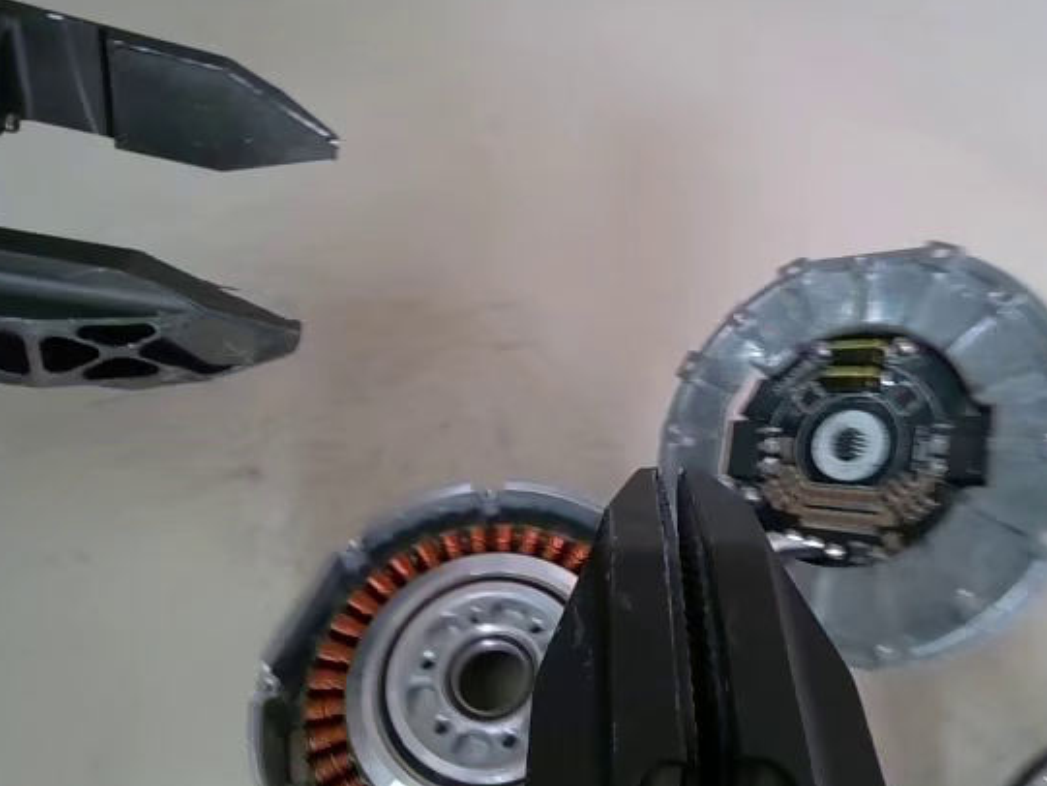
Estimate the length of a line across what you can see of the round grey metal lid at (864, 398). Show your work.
Real span: about 6.1 cm
Endpoints: (760, 291), (1042, 581)
Span in the image = sqrt((1042 - 760)^2 + (581 - 291)^2) = 405 px
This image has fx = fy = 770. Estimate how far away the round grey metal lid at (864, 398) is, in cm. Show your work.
Depth = focal length * real span / span in the image = 770 * 6.1 / 405 = 11.6 cm
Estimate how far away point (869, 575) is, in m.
0.127
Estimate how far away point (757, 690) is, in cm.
6.4
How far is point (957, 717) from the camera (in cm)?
16.1
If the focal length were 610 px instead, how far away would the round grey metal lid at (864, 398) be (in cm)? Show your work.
Depth = focal length * real span / span in the image = 610 * 6.1 / 405 = 9.2 cm
